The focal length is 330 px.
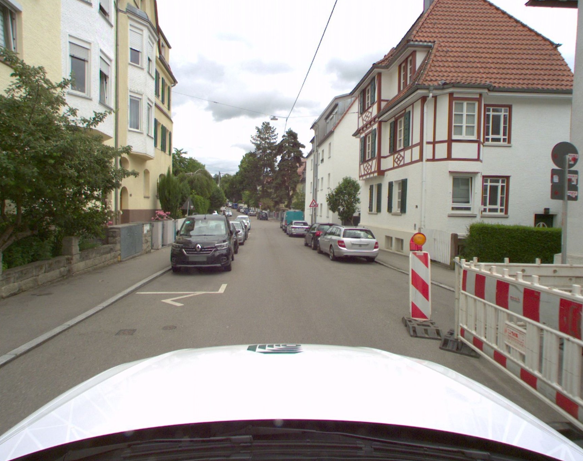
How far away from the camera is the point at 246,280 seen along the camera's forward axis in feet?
27.9

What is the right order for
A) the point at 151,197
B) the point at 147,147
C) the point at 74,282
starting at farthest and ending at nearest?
the point at 151,197, the point at 147,147, the point at 74,282

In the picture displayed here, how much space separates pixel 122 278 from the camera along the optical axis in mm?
8183

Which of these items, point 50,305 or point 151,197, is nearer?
point 50,305

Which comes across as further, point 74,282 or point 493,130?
point 493,130

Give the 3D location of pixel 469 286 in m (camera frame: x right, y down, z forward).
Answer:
(2.07, 0.64, 4.03)

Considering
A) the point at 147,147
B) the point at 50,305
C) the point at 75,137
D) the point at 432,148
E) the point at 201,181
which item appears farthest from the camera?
the point at 201,181

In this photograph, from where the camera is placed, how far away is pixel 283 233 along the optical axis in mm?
33993

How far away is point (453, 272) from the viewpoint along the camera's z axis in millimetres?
4433

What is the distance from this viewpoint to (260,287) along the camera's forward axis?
763cm

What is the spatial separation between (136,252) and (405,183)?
39.2ft

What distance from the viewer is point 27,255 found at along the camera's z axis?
6754mm

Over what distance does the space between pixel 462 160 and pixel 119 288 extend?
13.4m

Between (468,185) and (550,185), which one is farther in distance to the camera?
(468,185)

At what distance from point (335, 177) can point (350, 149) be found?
2.74 m

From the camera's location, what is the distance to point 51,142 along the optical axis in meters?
5.40

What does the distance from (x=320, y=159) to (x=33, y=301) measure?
105 ft

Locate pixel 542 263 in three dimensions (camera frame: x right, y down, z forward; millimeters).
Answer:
(3180, 405, 4448)

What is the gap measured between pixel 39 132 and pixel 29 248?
9.82 ft

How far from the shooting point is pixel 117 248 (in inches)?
412

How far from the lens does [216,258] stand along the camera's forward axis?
366 inches

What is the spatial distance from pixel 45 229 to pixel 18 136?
12.4ft

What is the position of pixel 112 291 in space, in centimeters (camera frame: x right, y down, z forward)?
(-378, 127, 673)
